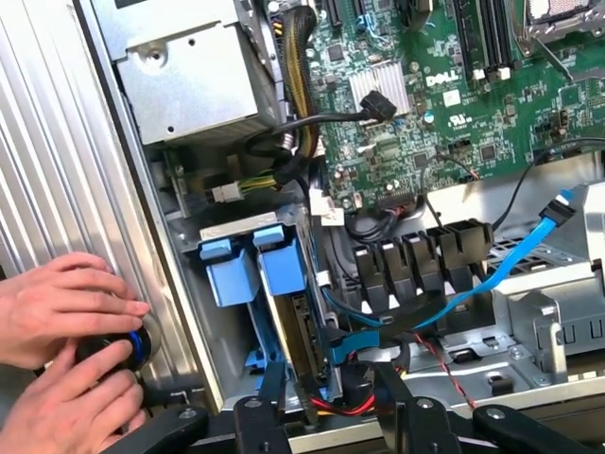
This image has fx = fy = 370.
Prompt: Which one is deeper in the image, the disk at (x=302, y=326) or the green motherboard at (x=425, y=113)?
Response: green motherboard

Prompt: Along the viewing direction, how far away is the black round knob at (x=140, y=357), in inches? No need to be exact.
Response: 15

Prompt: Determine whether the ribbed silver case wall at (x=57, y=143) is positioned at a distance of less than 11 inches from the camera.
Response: No.

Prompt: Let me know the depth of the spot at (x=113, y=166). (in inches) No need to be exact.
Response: 15

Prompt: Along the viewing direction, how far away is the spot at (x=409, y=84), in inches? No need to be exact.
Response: 13

